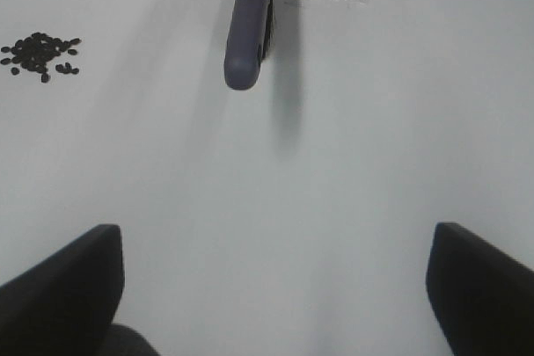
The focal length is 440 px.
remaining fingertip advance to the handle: 24.1 cm
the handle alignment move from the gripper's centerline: 1.9 cm left, 2.1 cm up
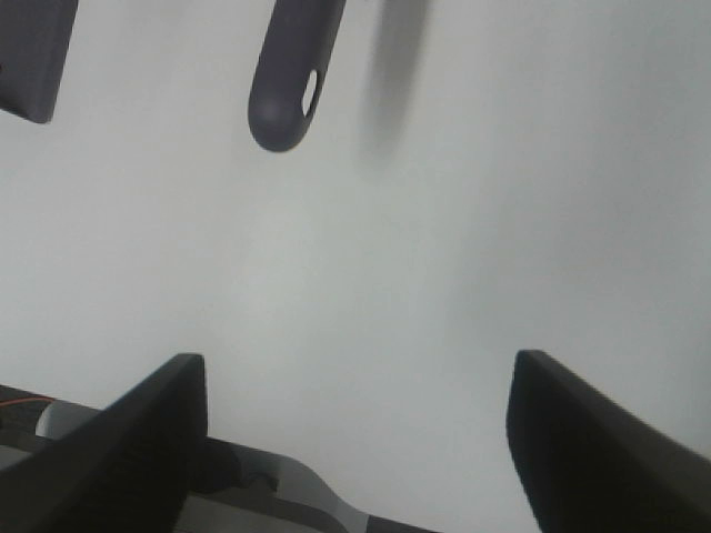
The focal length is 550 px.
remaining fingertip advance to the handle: 15.5 cm
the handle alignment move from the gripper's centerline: 2.1 cm left, 7.0 cm up
